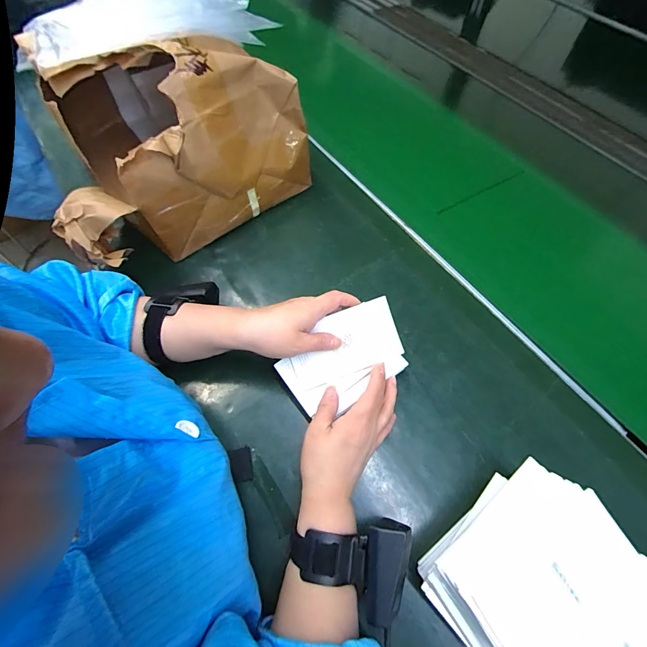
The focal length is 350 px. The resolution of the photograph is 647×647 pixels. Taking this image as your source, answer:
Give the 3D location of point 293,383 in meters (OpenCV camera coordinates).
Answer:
(-0.032, 0.064, 0.365)

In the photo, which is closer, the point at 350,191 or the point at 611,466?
the point at 611,466

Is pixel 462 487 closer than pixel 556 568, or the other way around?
pixel 556 568

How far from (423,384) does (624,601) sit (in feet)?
0.719

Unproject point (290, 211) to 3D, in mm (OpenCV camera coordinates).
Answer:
(-50, -169, 523)

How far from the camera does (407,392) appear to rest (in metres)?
0.391

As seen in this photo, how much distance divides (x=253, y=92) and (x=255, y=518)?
1.564ft

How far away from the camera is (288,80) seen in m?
0.420

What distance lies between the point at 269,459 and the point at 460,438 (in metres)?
0.203

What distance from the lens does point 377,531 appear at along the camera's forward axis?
281 mm

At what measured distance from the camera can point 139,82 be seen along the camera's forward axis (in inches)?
21.11

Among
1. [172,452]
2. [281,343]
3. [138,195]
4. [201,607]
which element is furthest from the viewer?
[138,195]

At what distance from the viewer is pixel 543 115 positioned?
66.5cm

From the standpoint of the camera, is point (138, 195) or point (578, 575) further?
point (138, 195)

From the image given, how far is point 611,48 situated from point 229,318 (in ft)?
4.702

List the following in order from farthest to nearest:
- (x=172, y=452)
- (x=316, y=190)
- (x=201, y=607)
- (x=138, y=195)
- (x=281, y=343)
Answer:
1. (x=316, y=190)
2. (x=138, y=195)
3. (x=281, y=343)
4. (x=172, y=452)
5. (x=201, y=607)

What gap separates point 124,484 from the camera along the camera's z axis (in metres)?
0.205

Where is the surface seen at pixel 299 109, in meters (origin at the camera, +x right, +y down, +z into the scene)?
(-0.031, -0.277, 0.447)

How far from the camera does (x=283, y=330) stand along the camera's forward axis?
0.334 meters

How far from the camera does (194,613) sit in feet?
0.606

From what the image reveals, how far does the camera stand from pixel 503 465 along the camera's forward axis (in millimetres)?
355

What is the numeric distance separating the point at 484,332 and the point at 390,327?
0.129 metres

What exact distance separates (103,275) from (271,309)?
7.46 inches
